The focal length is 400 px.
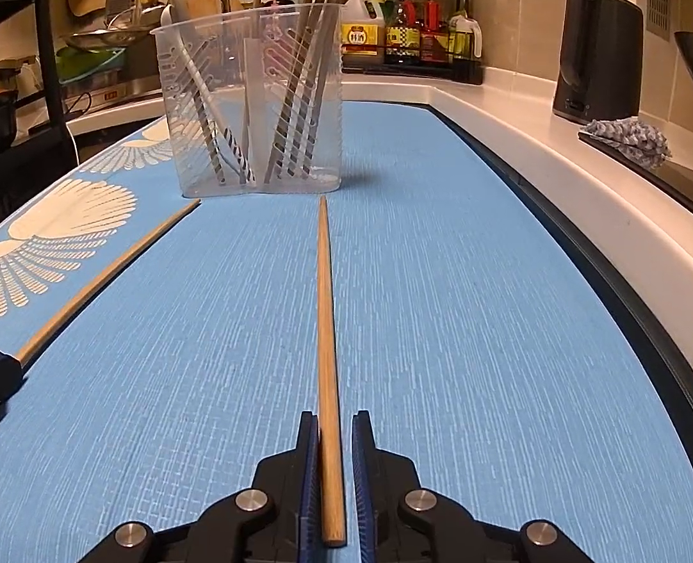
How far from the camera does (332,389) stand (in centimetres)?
14.0

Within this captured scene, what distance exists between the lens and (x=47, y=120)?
28.33 inches

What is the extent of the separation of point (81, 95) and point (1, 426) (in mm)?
1276

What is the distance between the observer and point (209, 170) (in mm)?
308

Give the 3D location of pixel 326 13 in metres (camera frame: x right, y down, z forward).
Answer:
(-0.012, -0.193, 0.234)

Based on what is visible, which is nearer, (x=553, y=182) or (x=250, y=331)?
(x=250, y=331)

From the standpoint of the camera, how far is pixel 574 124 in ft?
1.595

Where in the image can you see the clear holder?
(250, 104)

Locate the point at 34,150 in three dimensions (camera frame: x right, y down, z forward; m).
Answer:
(-0.661, -0.311, 0.614)

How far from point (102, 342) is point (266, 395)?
8.9cm

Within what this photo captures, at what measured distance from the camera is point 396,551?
0.062 metres

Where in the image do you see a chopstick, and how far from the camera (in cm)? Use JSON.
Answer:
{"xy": [330, 373], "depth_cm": 14.7}

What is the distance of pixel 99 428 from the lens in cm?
11.7

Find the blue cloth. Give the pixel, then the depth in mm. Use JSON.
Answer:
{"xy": [461, 360], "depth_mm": 156}

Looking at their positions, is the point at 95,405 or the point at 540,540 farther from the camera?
the point at 95,405

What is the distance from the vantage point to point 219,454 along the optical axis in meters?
0.114

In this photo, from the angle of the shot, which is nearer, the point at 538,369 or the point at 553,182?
the point at 538,369

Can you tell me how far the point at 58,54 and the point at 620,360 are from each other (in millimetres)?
1480

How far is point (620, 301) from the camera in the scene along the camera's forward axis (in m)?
0.183

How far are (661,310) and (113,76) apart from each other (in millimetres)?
1451
